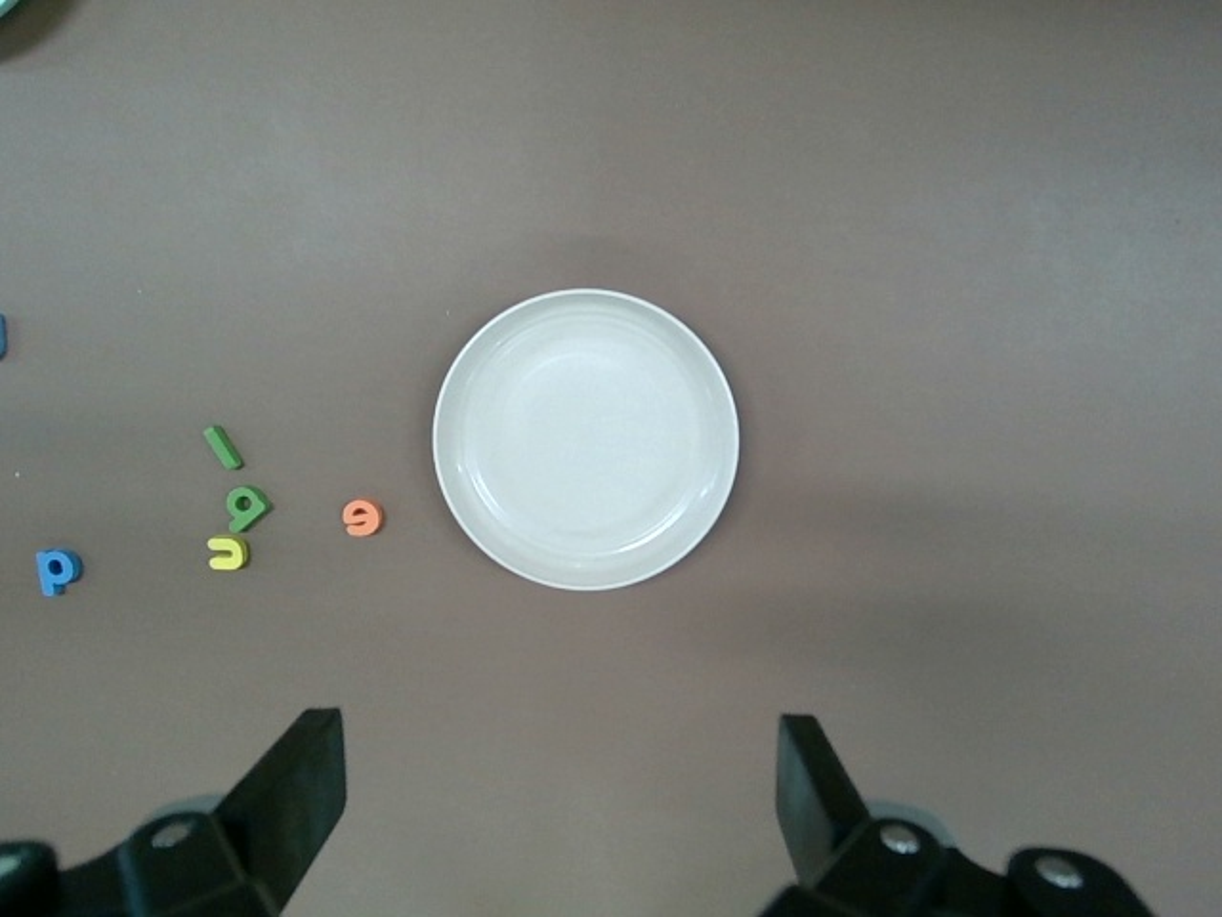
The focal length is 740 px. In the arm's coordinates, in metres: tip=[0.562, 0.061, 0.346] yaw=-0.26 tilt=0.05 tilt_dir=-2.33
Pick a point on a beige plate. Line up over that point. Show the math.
Beige plate: at (587, 440)
Going straight down, the gripper lands at: (607, 467)
Gap right in the image ≈ -0.014 m
Gap up in the image ≈ 0.019 m
Image right, in the arm's axes = (cos(yaw), sin(yaw)) = (cos(-0.26), sin(-0.26)) = (0.966, -0.257)
Image up, in the arm's axes = (-sin(yaw), cos(yaw)) = (0.257, 0.966)
Move = gap right × image right + gap up × image up = -0.014 × (0.966, -0.257) + 0.019 × (0.257, 0.966) = (-0.009, 0.022) m
Goal = tip + move = (0.562, 0.061) + (-0.009, 0.022) = (0.553, 0.083) m
Distance to move = √((-0.009)² + 0.022²) = 0.024 m
Lined up before the move (within 0.02 m)? 0.024 ≥ 0.02, so no
